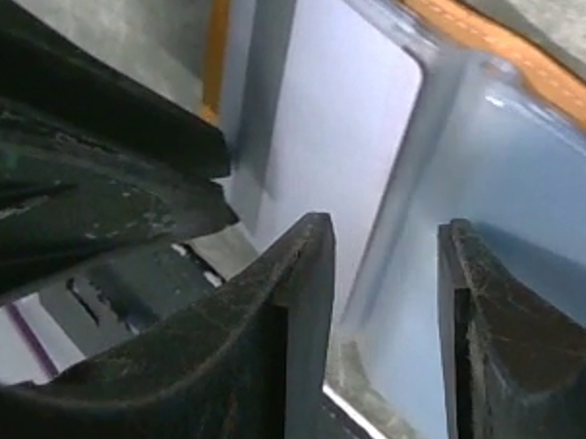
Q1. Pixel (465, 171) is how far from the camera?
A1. Approx. 0.146 metres

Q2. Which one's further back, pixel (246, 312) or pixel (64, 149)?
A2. Pixel (64, 149)

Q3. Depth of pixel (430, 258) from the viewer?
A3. Approx. 0.162 metres

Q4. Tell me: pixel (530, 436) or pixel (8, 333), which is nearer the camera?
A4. Pixel (530, 436)

